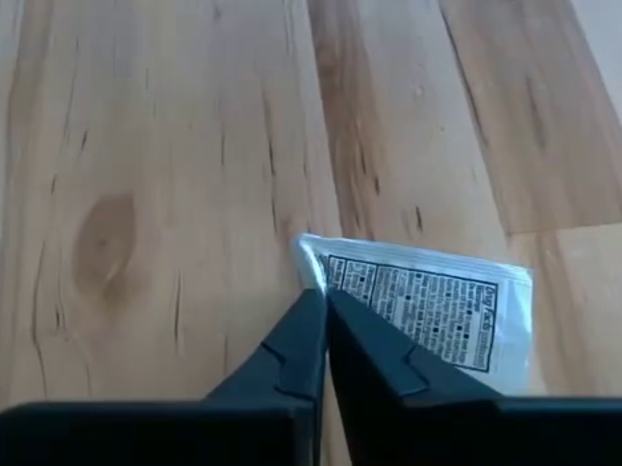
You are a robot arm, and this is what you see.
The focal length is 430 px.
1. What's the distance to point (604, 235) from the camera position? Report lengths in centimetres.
9.6 centimetres
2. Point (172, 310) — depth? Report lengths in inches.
3.4 inches
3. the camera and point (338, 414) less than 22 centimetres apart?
yes
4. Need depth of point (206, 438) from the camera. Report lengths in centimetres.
3.5 centimetres
